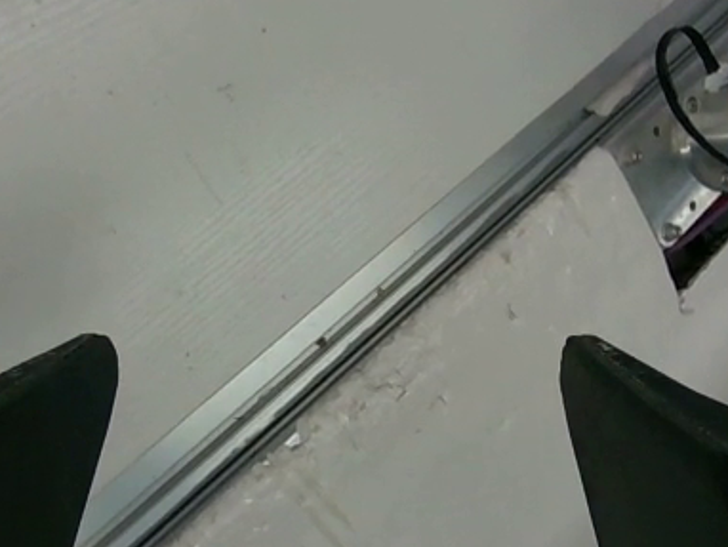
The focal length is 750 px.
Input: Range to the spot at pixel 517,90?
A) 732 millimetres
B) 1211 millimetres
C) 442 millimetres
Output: C)
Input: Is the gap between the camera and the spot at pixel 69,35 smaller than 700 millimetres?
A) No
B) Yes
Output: B)
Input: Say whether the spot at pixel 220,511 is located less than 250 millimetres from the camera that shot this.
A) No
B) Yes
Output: A)
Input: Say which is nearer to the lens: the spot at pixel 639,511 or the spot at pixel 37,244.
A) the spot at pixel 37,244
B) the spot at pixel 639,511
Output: B)
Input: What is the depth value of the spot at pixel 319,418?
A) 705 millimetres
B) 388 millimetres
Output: B)
